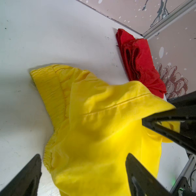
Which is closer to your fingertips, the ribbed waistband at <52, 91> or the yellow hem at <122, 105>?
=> the yellow hem
